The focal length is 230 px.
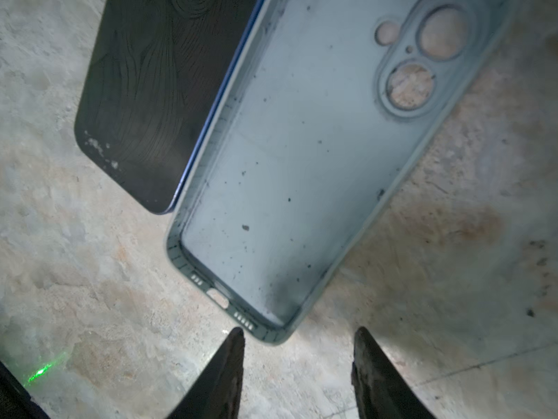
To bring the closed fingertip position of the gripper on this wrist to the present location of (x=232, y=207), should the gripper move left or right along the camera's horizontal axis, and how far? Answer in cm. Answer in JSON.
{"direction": "left", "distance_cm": 2.8}

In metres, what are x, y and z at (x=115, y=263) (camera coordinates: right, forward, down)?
(-0.095, 0.148, 0.030)

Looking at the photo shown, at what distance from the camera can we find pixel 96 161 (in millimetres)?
131

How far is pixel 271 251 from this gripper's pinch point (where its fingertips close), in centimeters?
3.6

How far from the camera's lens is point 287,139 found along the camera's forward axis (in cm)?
10.0

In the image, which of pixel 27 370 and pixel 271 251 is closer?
pixel 271 251

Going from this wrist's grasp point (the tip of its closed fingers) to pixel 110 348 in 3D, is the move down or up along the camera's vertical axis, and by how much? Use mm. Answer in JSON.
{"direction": "down", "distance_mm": 34}

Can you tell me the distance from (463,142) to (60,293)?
241 mm

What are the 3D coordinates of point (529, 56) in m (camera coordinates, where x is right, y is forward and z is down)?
(0.080, 0.068, -0.046)

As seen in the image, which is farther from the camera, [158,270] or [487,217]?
[158,270]

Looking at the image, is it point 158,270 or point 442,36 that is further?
point 158,270

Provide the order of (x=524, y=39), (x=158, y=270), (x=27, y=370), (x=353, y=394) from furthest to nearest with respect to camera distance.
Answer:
1. (x=27, y=370)
2. (x=158, y=270)
3. (x=353, y=394)
4. (x=524, y=39)

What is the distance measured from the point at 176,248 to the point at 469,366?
0.455 feet

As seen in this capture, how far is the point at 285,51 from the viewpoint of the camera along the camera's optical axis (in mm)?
95

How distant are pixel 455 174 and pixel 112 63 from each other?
15.6cm

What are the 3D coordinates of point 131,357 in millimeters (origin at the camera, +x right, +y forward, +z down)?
(-91, 156, 86)

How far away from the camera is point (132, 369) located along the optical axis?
158 mm

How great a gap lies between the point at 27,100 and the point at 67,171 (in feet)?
0.152

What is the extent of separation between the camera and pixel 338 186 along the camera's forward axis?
0.095 m

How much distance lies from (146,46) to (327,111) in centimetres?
8.6

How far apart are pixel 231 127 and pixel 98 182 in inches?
3.57

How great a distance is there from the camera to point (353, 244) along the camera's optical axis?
0.096 meters

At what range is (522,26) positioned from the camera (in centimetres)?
6.7

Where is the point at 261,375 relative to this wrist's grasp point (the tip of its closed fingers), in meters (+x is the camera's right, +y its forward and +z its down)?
(-0.016, 0.028, 0.031)

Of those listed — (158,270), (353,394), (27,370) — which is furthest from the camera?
(27,370)

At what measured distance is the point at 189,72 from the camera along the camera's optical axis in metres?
0.103

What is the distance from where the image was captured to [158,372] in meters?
0.150
